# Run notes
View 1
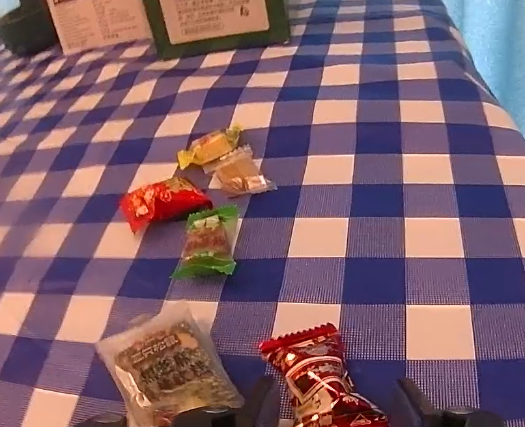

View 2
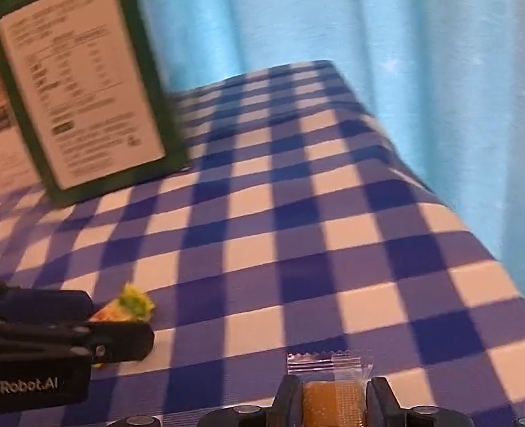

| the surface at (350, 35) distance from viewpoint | 599 millimeters |
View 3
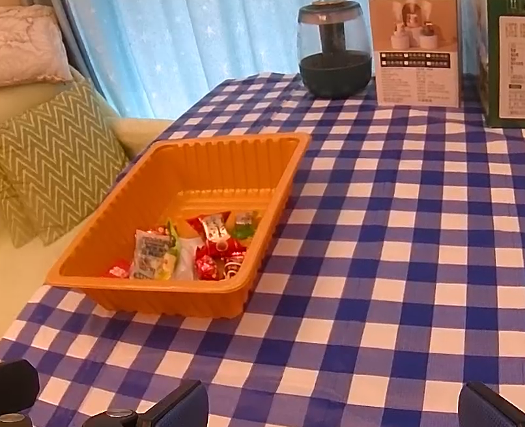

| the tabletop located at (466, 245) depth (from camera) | 453 millimeters |
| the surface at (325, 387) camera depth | 353 millimeters |
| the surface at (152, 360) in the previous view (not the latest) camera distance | 223 millimeters |
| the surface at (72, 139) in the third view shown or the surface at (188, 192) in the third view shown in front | the surface at (188, 192) in the third view shown |
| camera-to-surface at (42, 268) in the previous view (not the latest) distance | 320 millimeters |
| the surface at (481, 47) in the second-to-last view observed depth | 565 millimeters |
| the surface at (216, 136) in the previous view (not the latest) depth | 435 millimeters |
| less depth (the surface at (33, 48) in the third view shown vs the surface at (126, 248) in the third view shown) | the surface at (126, 248) in the third view shown |
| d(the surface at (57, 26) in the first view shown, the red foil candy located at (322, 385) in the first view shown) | 547 millimeters |
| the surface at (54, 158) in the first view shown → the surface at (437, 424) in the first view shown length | 344 millimeters |
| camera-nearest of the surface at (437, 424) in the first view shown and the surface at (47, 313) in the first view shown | the surface at (437, 424) in the first view shown |
